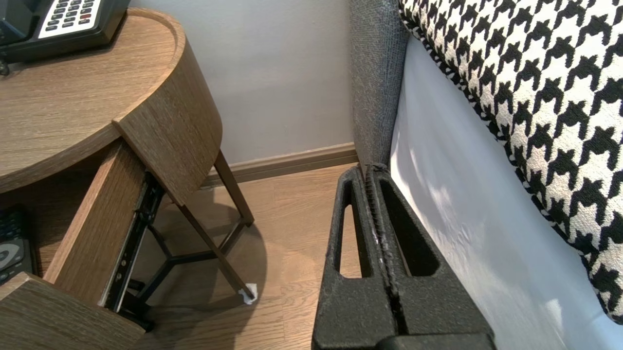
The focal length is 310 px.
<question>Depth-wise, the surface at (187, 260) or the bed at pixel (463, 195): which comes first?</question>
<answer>The bed at pixel (463, 195), I think.</answer>
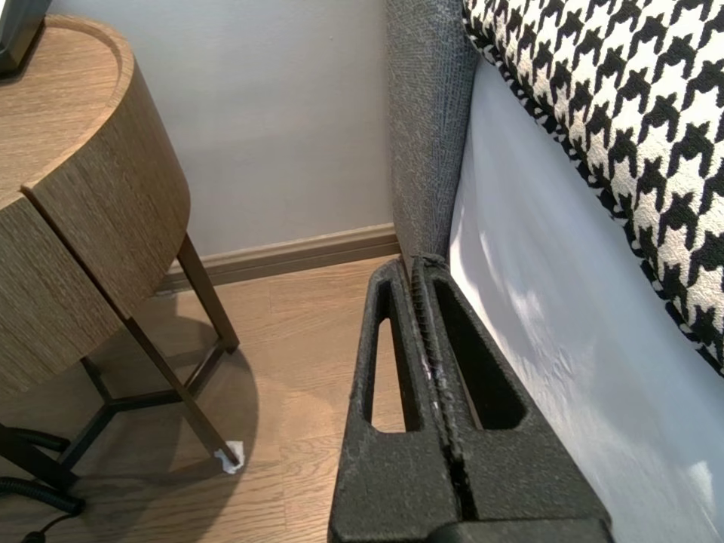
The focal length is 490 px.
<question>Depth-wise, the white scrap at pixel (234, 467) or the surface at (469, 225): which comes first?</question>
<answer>The surface at (469, 225), I think.</answer>
